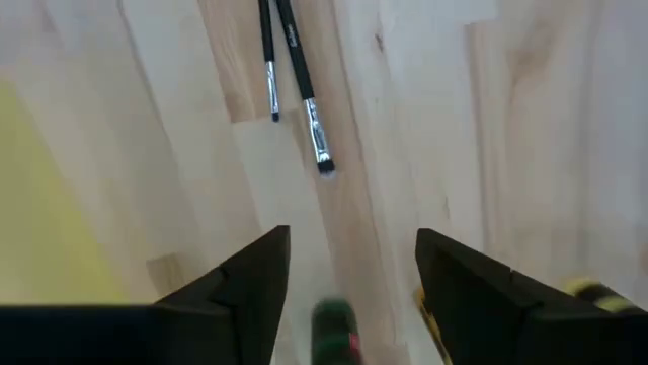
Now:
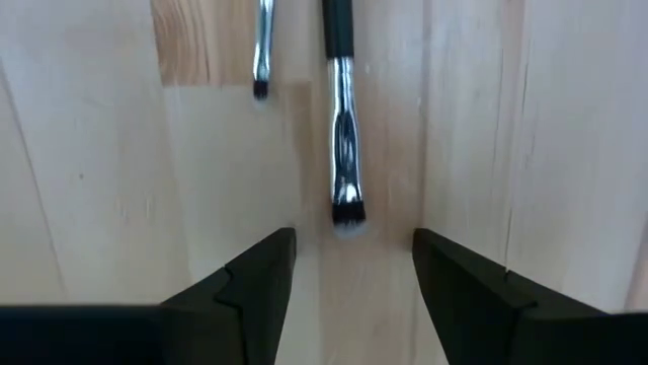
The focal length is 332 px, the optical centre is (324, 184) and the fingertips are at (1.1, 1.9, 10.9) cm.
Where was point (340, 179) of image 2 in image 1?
[319, 152]
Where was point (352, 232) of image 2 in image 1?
[330, 175]
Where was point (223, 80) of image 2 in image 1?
[258, 116]
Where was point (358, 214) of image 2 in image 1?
[331, 167]
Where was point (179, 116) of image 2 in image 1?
[241, 136]
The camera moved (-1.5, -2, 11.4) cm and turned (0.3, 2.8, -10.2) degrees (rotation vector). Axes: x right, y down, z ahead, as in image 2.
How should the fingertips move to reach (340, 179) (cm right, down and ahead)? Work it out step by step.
Same point in image 1: (319, 152)
Lens distortion: small
Without the rotation = (319, 152) rotated by (-0.3, -2.8, 10.2) degrees = (308, 152)
Shift in x = 308 − 340 = -32 px
Pixels from centre = 308 − 324 = -16 px
Depth = (focal length × move right − pixels from centre × move ahead) ÷ shift = (332 × (-1.5) − (-16) × 11.4) ÷ (-32) = (-498 − (-182.4)) ÷ (-32) = -315.6 ÷ (-32) = 9.9 cm
Right of the camera = (x − centre x) × depth ÷ focal length = (340 − 324) × 9.9 ÷ 332 = 0.5 cm
Down from the camera = (y − centre y) × depth ÷ focal length = (179 − 184) × 9.9 ÷ 332 = -0.1 cm
Offset = (right, down, depth) − fingertips = (0.5, -0.1, 9.9) − (1.1, 1.9, 10.9) = (-0.6, -2.0, -1.0) cm
Would the fingertips close on that exact spot? no
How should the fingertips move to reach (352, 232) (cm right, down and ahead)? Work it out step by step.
Same point in image 1: (330, 175)
Lens distortion: small
Without the rotation = (330, 175) rotated by (-0.3, -2.8, 10.2) degrees = (315, 176)
Shift in y = 176 − 232 = -56 px
Pixels from centre = 176 − 184 = -8 px
Depth = (focal length × move down − pixels from centre × move ahead) ÷ shift = (332 × (-2) − (-8) × 11.4) ÷ (-56) = (-664 − (-91.2)) ÷ (-56) = -572.8 ÷ (-56) = 10.2 cm
Right of the camera = (x − centre x) × depth ÷ focal length = (352 − 324) × 10.2 ÷ 332 = 0.9 cm
Down from the camera = (y − centre y) × depth ÷ focal length = (232 − 184) × 10.2 ÷ 332 = 1.5 cm
Offset = (right, down, depth) − fingertips = (0.9, 1.5, 10.2) − (1.1, 1.9, 10.9) = (-0.2, -0.4, -0.7) cm
Would the fingertips close on that exact spot? yes
